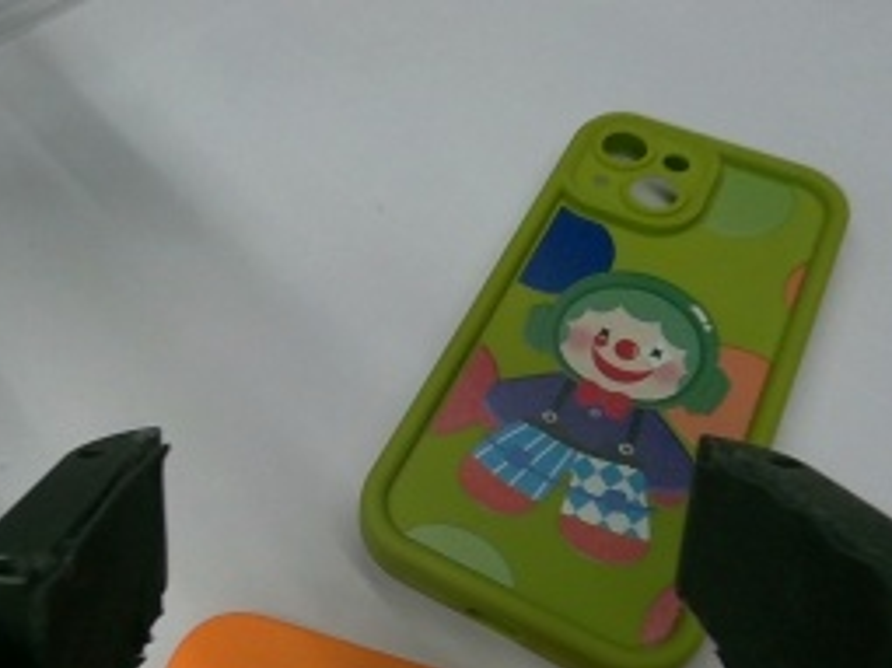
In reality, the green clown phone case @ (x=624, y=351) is 6.9 centimetres wide.
